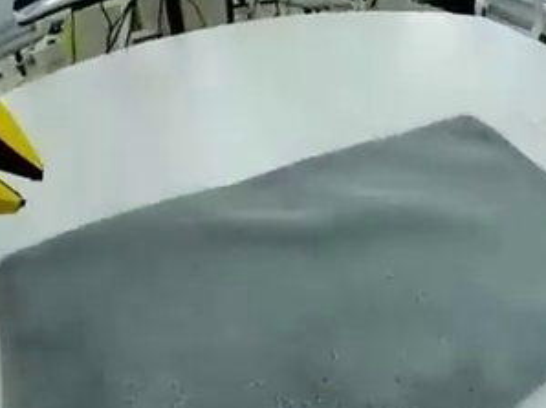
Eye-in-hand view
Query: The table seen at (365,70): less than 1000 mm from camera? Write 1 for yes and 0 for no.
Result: 1
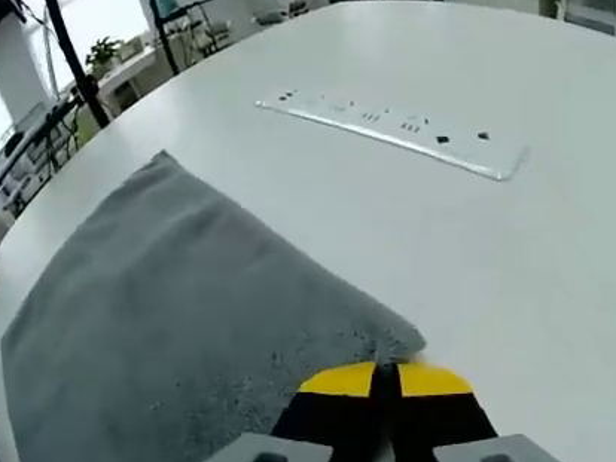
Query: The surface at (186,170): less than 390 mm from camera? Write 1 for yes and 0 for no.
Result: 1
